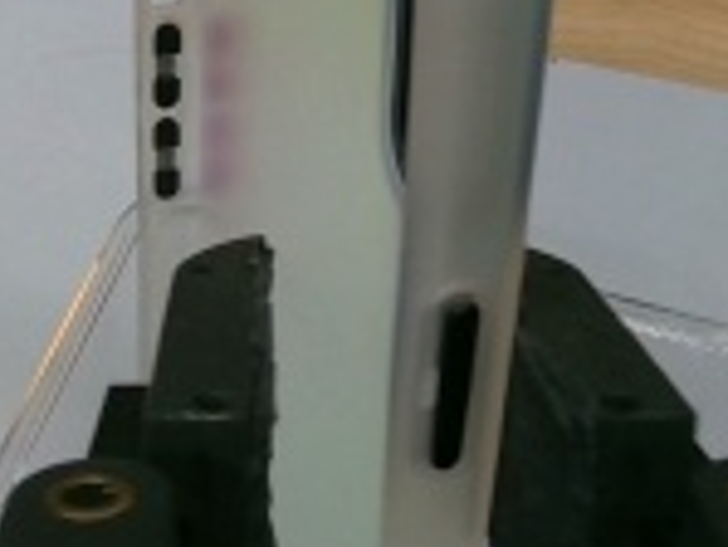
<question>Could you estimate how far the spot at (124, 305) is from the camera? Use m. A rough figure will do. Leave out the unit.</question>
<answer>0.22</answer>
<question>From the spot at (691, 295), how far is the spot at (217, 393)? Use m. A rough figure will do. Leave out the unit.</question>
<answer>0.17</answer>
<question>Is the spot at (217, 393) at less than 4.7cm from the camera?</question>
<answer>no</answer>
